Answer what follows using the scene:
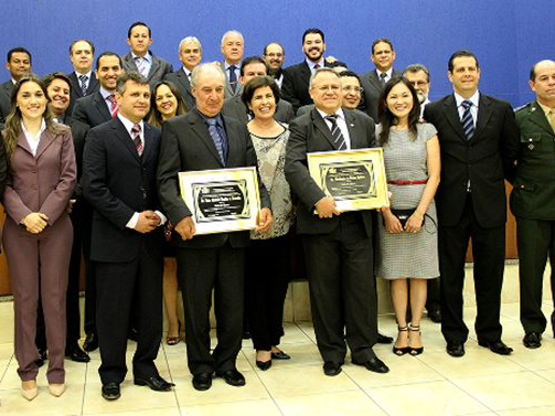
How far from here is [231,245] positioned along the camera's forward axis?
147 inches

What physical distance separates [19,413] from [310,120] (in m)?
2.26

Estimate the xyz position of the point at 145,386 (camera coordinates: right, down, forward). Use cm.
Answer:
(-74, 100, 377)

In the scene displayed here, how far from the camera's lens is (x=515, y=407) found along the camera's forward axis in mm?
3390

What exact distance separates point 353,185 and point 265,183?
1.72 feet

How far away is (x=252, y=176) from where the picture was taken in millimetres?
3722

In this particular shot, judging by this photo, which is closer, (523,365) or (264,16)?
(523,365)

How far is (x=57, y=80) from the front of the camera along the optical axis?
4.34 meters

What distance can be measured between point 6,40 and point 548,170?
208 inches

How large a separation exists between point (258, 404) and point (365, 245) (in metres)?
1.15

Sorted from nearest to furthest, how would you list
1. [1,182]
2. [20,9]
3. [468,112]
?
[1,182] → [468,112] → [20,9]

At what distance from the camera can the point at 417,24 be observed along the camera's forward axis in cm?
764

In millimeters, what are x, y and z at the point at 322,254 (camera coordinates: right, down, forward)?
(265, 272, 3991)

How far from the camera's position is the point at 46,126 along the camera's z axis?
372 centimetres

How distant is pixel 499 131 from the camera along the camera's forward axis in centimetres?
430

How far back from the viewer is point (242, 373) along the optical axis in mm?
3991

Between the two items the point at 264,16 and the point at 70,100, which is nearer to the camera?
the point at 70,100

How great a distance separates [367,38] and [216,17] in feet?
5.54

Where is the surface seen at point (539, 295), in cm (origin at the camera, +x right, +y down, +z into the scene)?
(173, 58, 456)

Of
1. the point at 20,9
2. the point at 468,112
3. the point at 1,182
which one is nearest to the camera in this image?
the point at 1,182

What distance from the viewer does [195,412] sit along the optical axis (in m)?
3.39

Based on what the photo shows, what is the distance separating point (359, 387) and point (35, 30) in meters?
5.12

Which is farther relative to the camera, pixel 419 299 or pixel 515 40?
pixel 515 40
